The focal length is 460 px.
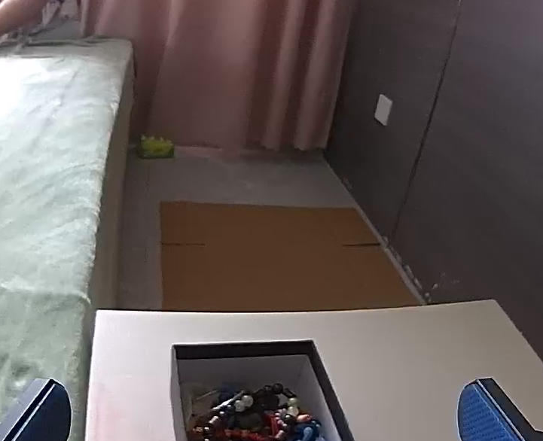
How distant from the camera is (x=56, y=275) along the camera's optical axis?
0.42 meters

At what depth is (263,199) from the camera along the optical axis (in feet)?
5.07

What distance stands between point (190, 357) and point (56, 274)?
7.89 inches

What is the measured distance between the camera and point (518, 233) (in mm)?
871

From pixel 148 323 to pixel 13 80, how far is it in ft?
2.91

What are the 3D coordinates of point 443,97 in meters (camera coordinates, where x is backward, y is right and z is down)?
(-1.138, 0.454, -0.328)

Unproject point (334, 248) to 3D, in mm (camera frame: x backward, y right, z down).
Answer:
(-1353, 184, 82)

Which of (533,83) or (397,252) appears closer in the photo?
(533,83)

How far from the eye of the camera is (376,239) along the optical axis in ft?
4.74

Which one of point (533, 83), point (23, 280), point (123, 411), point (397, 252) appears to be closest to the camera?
point (123, 411)

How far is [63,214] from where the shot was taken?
1.696 feet

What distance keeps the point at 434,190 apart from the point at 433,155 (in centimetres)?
9.5

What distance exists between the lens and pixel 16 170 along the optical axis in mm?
590

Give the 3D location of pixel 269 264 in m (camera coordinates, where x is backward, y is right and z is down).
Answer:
(-1.237, -0.004, 0.118)

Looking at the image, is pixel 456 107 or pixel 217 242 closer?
pixel 456 107

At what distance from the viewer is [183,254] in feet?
3.98

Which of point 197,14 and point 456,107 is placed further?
point 197,14

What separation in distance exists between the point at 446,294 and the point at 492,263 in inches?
7.39

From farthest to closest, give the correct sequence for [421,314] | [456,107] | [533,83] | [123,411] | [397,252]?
[397,252], [456,107], [533,83], [421,314], [123,411]

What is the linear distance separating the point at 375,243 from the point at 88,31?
1220 millimetres

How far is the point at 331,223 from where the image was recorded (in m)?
1.48

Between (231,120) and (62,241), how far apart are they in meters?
1.28

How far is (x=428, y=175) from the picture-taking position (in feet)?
3.96
